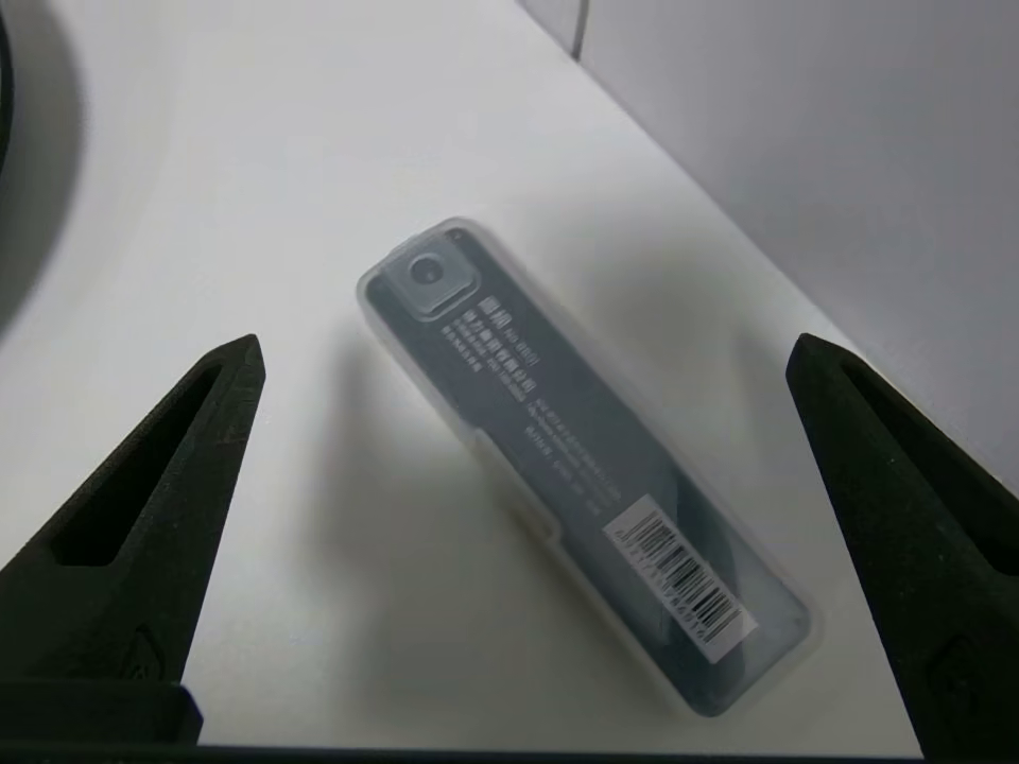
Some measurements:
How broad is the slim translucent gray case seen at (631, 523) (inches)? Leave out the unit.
1.2
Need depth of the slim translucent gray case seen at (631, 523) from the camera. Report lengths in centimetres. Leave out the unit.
14.1
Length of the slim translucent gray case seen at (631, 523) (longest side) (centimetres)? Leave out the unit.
11.9
